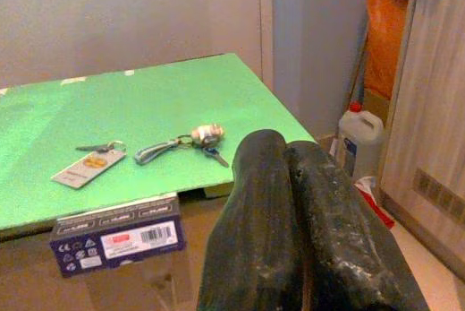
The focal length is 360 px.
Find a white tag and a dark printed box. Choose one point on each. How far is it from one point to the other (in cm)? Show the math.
White tag: at (156, 236), depth: about 38.1 cm
Dark printed box: at (132, 231), depth: about 37.3 cm
Difference across the image: about 2.3 cm
Depth difference = 38.1 - 37.3 = 0.8 cm
Distance = sqrt(difference across the image^2 + depth difference^2) = sqrt(2.3^2 + 0.8^2) = 2.4 cm
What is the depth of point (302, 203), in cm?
6.9
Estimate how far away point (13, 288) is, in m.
0.446
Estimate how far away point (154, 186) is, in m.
0.423
